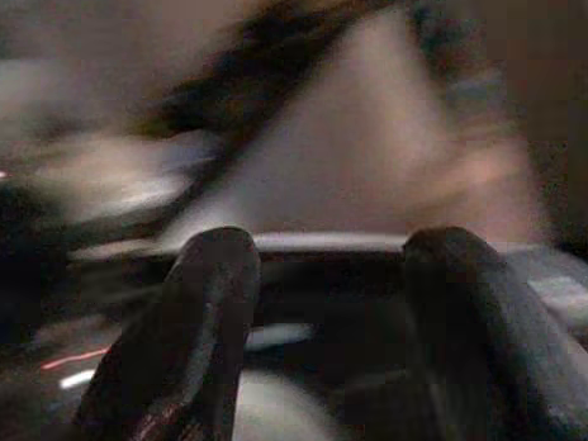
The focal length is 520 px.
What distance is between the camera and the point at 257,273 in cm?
9.7

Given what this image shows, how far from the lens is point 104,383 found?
0.06 m

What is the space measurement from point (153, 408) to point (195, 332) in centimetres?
1.1

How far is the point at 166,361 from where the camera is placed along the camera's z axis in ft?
0.21

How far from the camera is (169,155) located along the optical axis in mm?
860

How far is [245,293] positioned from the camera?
0.08 metres

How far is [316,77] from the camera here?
0.82 meters

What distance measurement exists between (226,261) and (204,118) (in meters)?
0.83

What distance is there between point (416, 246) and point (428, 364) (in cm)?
2.2

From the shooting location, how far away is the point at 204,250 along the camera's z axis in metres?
0.09

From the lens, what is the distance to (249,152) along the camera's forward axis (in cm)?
81.0

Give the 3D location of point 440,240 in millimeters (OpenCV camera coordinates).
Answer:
(26, 3, 92)

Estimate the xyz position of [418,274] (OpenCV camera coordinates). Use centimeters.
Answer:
(2.3, 1.0, 9.6)

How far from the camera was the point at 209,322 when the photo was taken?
2.70 inches

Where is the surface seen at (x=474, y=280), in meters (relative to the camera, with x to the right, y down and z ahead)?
(0.026, 0.009, 0.075)

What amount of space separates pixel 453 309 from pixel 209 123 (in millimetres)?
838
